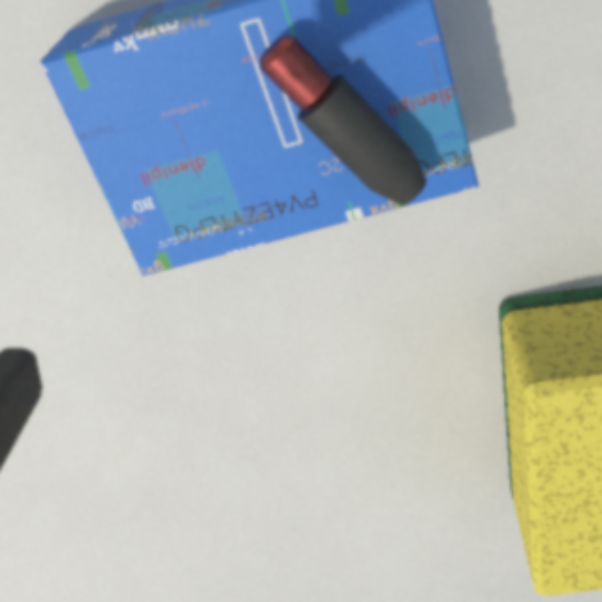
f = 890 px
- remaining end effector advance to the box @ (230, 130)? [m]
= 0.08
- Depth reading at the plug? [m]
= 0.18
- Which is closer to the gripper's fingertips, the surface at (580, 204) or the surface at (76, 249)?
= surface at (580, 204)
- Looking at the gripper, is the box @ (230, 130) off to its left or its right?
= left
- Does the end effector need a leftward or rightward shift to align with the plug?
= left
